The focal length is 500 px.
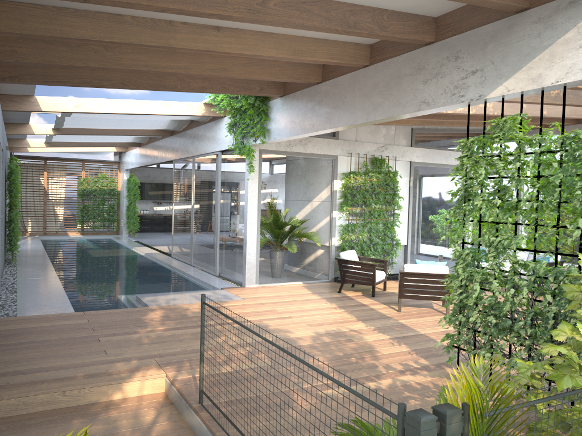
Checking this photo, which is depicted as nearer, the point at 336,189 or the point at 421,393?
the point at 421,393

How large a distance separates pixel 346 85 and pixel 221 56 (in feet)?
5.51

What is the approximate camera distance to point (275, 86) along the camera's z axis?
825 centimetres

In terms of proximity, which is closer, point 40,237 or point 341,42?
point 341,42

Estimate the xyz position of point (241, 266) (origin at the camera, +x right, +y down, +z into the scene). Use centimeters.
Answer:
(-99, 97, 1005)

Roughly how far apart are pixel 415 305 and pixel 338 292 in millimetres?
1498

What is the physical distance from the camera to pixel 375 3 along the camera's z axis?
190 inches

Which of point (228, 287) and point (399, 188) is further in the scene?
point (399, 188)

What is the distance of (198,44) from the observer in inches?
207

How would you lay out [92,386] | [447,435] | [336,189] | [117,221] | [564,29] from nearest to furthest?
[447,435]
[564,29]
[92,386]
[336,189]
[117,221]

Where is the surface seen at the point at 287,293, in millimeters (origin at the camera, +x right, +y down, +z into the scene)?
(-57, 1368, 9156)

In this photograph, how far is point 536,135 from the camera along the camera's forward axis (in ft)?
14.2

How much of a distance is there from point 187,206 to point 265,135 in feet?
16.2

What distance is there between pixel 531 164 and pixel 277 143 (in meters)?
6.08

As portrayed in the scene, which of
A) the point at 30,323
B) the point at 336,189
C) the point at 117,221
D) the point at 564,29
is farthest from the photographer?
the point at 117,221

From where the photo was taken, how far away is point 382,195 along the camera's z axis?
10957 millimetres

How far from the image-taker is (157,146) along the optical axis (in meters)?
15.8

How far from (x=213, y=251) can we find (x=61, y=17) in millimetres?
7079

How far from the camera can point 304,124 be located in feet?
25.2

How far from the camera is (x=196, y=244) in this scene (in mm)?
12307

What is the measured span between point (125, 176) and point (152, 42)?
54.1 feet

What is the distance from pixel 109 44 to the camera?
4.95m

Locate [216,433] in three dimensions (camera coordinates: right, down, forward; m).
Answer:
(-0.54, 1.56, 3.65)
